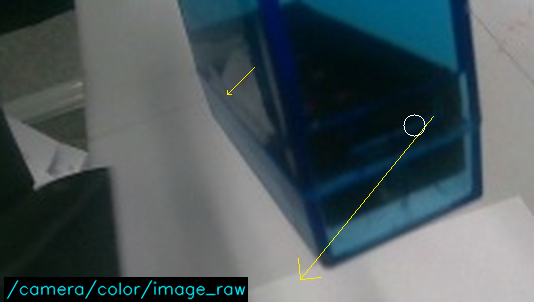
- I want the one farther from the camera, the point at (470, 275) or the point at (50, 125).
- The point at (50, 125).
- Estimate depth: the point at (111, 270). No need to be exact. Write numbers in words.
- Ten centimetres.
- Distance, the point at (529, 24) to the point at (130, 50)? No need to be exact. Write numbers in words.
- Twenty centimetres.
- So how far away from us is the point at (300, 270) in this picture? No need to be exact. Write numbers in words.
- Twenty-one centimetres.
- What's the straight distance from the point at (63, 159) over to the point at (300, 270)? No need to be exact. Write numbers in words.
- Ninety-one centimetres.
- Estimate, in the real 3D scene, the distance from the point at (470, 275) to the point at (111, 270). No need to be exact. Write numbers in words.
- Fourteen centimetres.
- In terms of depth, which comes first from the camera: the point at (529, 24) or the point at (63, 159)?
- The point at (529, 24).
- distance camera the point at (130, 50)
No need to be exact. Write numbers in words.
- Thirty-one centimetres.
